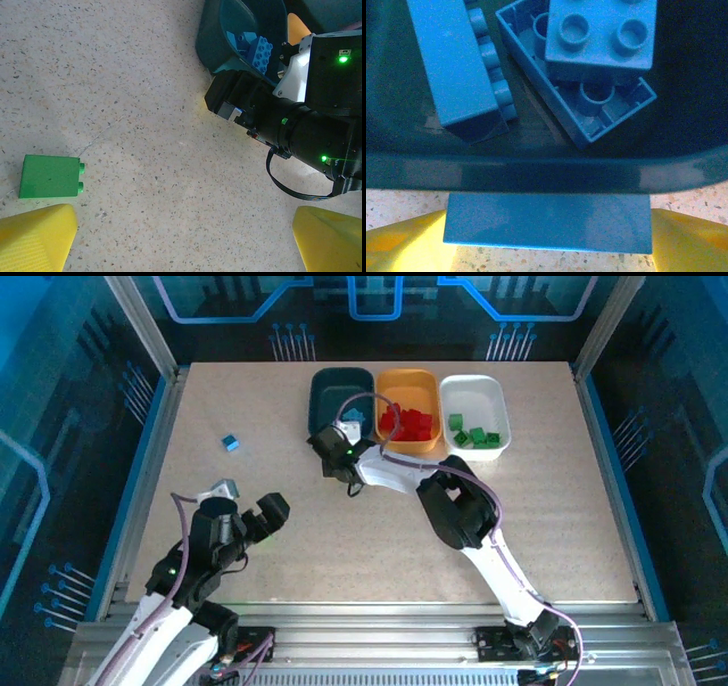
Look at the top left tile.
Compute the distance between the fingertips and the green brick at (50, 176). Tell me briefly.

roughly 123 mm

